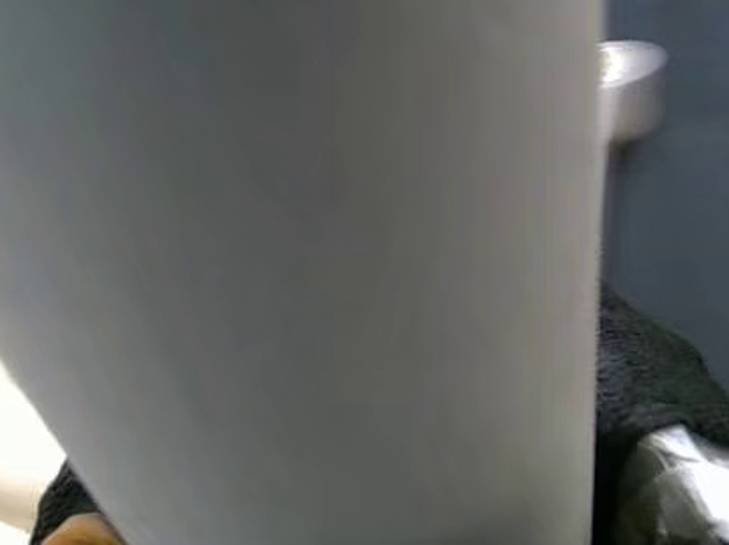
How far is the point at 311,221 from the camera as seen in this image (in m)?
0.05

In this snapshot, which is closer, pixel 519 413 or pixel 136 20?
pixel 136 20

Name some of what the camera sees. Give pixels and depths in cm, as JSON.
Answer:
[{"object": "leg", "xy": [246, 191], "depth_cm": 4.4}]

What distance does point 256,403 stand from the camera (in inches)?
2.15

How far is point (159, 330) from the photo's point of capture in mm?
50

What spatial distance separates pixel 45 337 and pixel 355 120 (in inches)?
1.16

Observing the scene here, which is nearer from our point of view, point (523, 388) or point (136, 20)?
point (136, 20)

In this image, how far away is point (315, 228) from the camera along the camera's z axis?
0.155 ft

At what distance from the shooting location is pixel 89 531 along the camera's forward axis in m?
0.07

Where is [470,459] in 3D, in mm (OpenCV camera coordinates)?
(9, 16, 64)

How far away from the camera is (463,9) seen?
4.5 centimetres

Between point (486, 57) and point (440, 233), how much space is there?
0.040ft

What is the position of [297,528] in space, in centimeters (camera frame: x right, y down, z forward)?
(-0.6, 2.3, 6.4)

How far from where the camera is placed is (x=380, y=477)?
0.202ft

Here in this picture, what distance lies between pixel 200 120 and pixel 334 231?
1.2 centimetres

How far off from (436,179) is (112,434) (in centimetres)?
3.5

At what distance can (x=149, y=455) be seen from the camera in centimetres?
5.9
